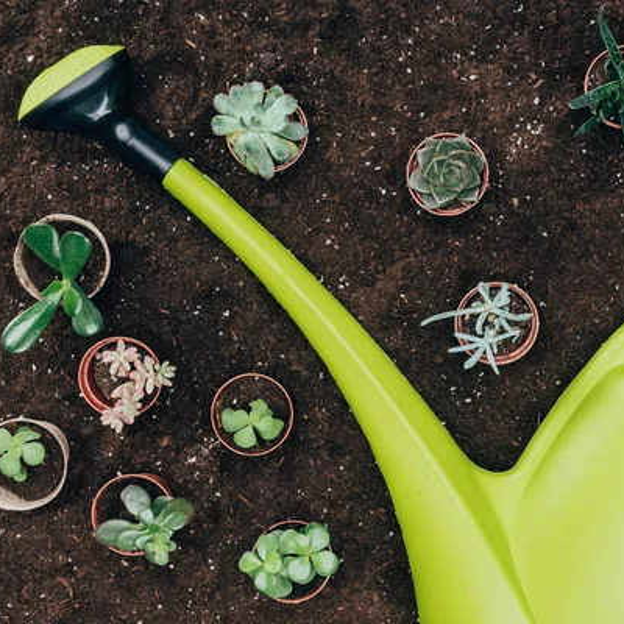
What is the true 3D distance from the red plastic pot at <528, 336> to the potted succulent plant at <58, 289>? 31.5 centimetres
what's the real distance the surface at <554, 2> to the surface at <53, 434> 46.6 centimetres
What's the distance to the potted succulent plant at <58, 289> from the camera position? 68.9 centimetres
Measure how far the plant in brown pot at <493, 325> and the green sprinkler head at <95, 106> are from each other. 30.3 centimetres
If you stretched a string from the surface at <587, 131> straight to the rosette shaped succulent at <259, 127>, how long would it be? 22.9 centimetres
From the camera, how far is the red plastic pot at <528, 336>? 73.5 centimetres
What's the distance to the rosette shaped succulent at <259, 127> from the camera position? 69.8 centimetres
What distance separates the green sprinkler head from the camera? 70.5 centimetres
